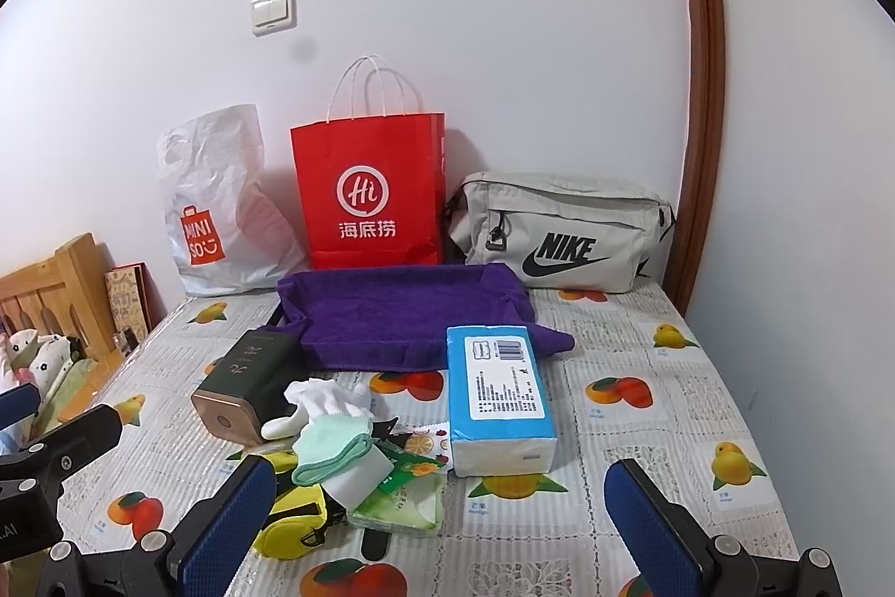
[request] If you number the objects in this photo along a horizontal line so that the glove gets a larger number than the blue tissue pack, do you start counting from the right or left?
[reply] right
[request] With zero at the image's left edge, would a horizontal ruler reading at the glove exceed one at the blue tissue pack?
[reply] no
